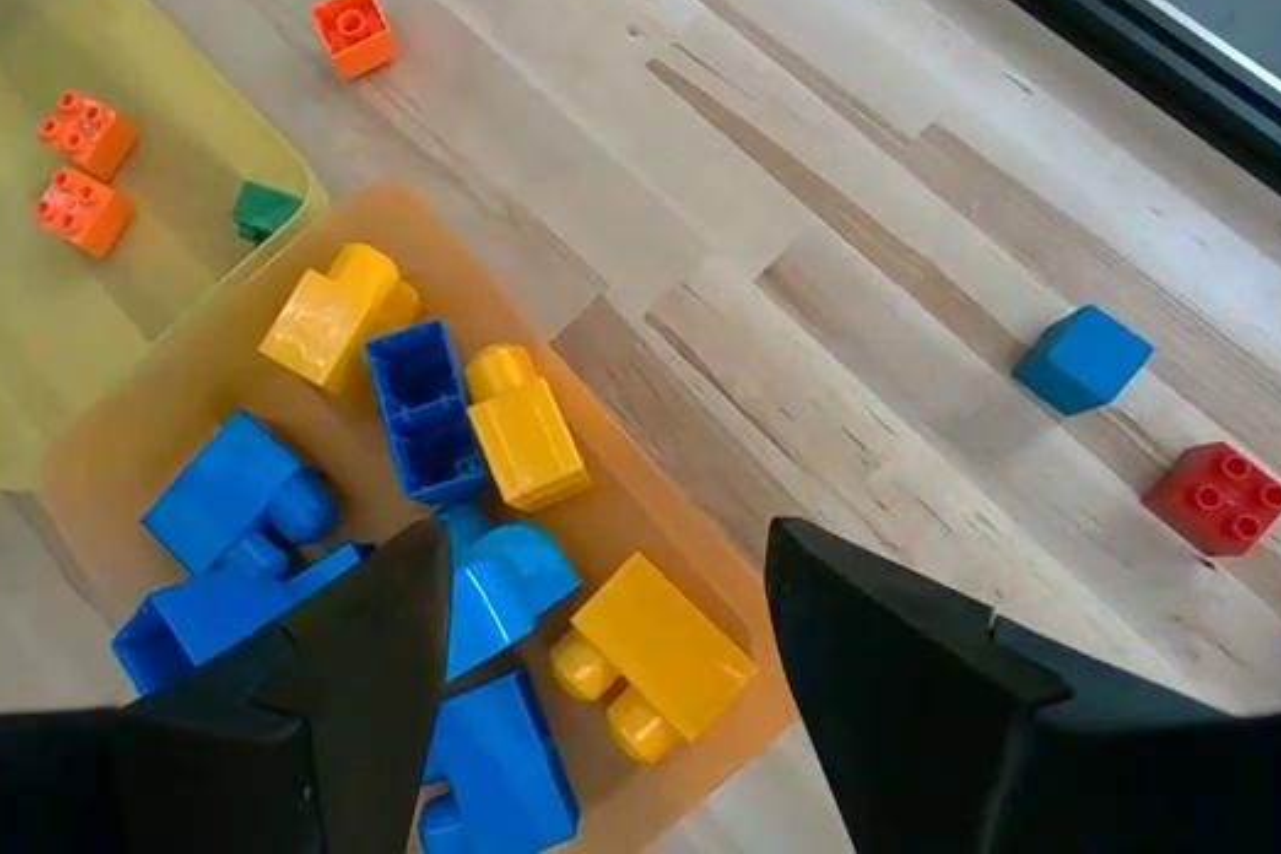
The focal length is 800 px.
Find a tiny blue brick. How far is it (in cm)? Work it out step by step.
Location: (1085, 359)
Edge pixels: (1050, 403), (1116, 321)
Span in pixels = √((1116 - 1050)² + (403 - 321)²) = 105 px
True span ≈ 3.9 cm
Depth = focal length × true span / span in pixels = 800 × 3.9 / 105 = 29.7 cm
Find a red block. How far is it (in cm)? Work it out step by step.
Location: (1218, 499)
Edge pixels: (1185, 539), (1249, 462)
Span in pixels = √((1249 - 1185)² + (539 - 462)²) = 100 px
True span ≈ 3.7 cm
Depth = focal length × true span / span in pixels = 800 × 3.7 / 100 = 29.6 cm
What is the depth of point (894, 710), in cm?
7.5
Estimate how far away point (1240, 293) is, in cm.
33.5
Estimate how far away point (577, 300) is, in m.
0.366
